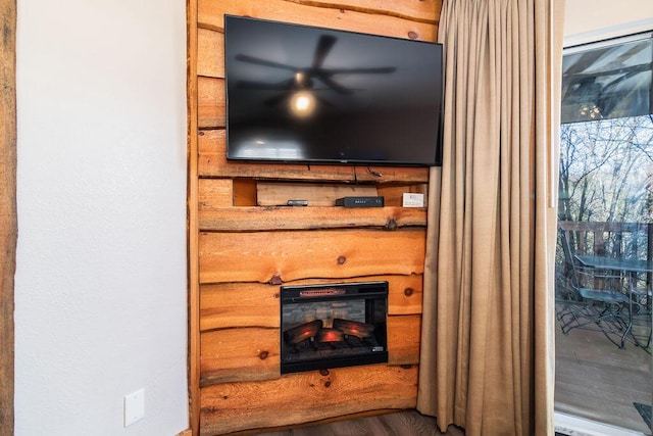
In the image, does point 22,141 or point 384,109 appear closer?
point 22,141

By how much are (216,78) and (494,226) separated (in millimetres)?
1553

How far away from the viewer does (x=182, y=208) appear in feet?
5.11

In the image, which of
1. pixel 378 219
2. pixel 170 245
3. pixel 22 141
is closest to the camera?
pixel 22 141

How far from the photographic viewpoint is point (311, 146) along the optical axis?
5.40ft

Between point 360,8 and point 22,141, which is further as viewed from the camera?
point 360,8

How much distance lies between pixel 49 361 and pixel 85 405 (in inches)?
9.3

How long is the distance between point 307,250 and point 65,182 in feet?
3.41

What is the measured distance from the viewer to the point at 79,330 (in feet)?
3.90

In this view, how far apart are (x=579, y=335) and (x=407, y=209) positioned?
1187mm

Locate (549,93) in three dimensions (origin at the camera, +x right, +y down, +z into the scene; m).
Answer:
(1.05, -0.59, 1.55)

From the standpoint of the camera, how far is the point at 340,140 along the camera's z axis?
1.68 m

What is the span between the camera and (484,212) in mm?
1652

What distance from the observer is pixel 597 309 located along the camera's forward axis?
1.78m

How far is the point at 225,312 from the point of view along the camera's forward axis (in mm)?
1645

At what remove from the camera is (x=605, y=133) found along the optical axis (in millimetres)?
1725

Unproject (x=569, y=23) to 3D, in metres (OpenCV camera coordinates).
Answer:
(1.23, -0.98, 1.66)

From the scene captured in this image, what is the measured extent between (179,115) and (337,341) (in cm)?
144

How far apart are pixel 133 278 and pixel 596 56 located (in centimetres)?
251

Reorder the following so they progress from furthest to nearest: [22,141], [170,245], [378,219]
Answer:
[378,219] > [170,245] > [22,141]

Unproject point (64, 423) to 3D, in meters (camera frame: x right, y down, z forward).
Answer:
(-0.92, 0.72, 1.16)

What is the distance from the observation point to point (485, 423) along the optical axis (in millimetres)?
1653

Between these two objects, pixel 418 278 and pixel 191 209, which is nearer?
pixel 191 209
